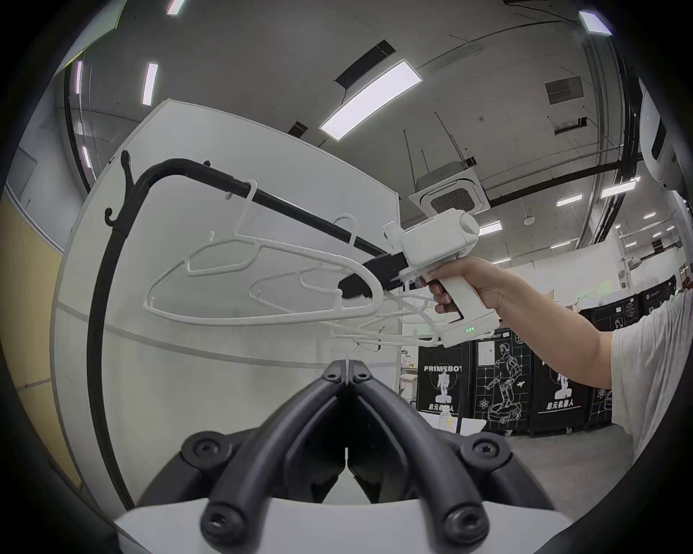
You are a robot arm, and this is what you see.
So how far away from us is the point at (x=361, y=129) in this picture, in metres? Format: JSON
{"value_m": 3.325}

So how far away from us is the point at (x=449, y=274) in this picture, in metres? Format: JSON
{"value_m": 0.251}

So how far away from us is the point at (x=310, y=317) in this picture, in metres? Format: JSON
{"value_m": 0.171}

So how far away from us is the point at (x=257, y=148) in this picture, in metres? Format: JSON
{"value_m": 0.594}

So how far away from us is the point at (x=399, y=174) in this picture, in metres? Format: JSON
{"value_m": 4.125}

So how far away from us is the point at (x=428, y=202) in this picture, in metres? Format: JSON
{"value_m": 2.767}

